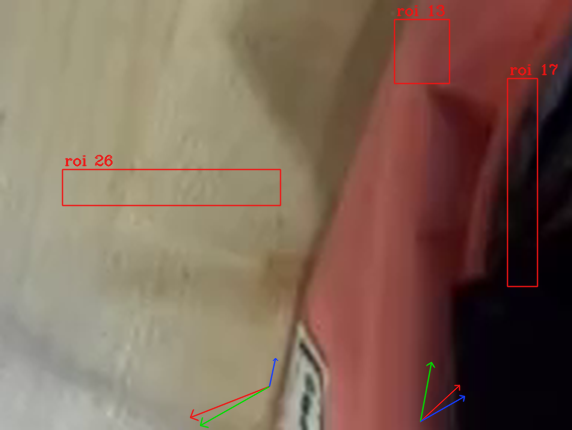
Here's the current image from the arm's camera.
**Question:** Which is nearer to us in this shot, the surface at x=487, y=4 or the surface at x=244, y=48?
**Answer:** The surface at x=487, y=4

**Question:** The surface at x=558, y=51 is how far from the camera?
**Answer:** 16.5cm

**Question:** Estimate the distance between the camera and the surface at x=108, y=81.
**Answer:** 24.6cm

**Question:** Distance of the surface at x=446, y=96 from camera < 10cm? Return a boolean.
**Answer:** False

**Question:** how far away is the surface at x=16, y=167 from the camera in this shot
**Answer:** 25.3cm

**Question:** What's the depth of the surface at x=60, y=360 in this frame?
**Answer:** 26.4cm

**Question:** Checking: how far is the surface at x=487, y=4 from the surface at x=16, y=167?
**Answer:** 12.6cm

